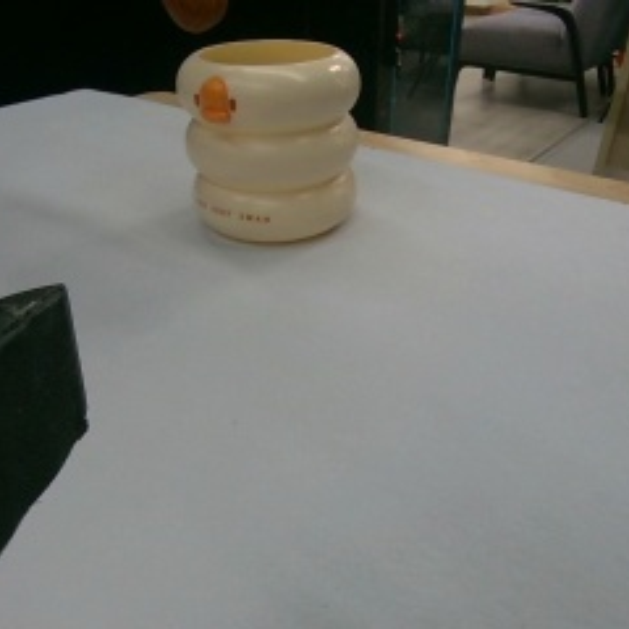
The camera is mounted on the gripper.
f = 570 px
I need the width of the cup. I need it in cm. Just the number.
9.8
